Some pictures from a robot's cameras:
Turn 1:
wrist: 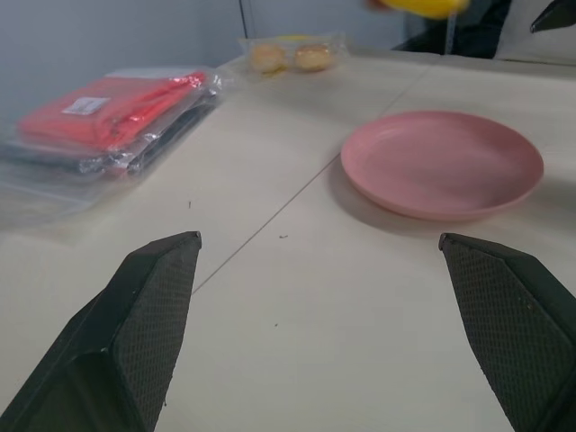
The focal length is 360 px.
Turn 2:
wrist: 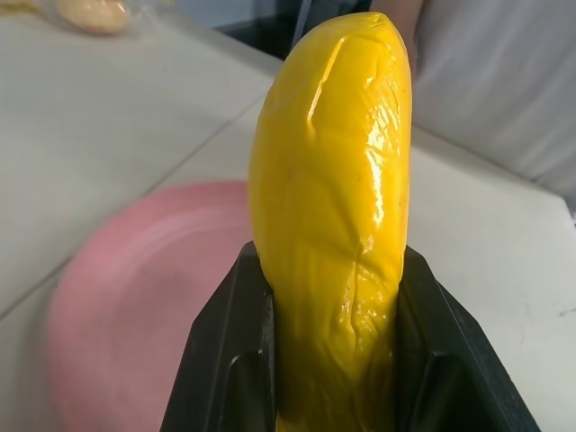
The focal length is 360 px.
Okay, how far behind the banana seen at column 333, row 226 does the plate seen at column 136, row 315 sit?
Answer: Around 0.126 m, I think.
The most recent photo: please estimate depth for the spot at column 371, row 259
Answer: Roughly 0.061 m from the viewpoint.
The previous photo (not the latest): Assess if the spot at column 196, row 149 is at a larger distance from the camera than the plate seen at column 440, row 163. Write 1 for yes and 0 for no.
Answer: 1
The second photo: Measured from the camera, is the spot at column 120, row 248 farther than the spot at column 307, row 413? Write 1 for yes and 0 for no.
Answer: 1
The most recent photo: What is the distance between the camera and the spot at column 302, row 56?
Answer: Looks like 0.073 m.
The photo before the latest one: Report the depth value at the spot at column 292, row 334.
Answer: Maybe 0.258 m.
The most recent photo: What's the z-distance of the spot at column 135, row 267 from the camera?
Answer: It's roughly 0.204 m from the lens.
